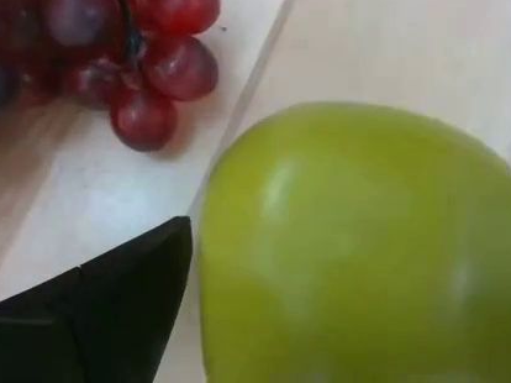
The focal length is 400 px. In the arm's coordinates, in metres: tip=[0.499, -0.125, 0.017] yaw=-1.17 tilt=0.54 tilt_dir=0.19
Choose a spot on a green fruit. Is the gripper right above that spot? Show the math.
Green fruit: at (380, 273)
Spot straight below the gripper: (329, 234)
Error right in the image ≈ -0.002 m
Error up in the image ≈ -0.007 m
Image right, in the arm's axes = (cos(yaw), sin(yaw)) = (cos(-1.17), sin(-1.17)) = (0.390, -0.921)
Image up, in the arm's axes = (-sin(yaw), cos(yaw)) = (0.921, 0.390)
Move = error right * image right + error up * image up = -0.002 * (0.390, -0.921) + (-0.007) * (0.921, 0.390) = (-0.007, -0.001) m
Target = tip + move = (0.499, -0.125) + (-0.007, -0.001) = (0.492, -0.126) m
Distance to move = sqrt((-0.007)^2 + (-0.001)^2) = 0.007 m
Lined up (within 0.02 m)? 0.007 < 0.02, so yes
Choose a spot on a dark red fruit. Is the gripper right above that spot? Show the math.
Dark red fruit: at (145, 117)
Spot straight below the gripper: (329, 234)
Error right in the image ≈ -0.050 m
Error up in the image ≈ 0.031 m
Image right, in the arm's axes = (cos(yaw), sin(yaw)) = (cos(-1.17), sin(-1.17)) = (0.390, -0.921)
Image up, in the arm's axes = (-sin(yaw), cos(yaw)) = (0.921, 0.390)
Move = error right * image right + error up * image up = -0.050 * (0.390, -0.921) + 0.031 * (0.921, 0.390) = (0.009, 0.058) m
Target = tip + move = (0.499, -0.125) + (0.009, 0.058) = (0.508, -0.067) m
Distance to move = sqrt(0.009^2 + 0.058^2) = 0.059 m
Lined up (within 0.02 m)? 0.059 >= 0.02, so no
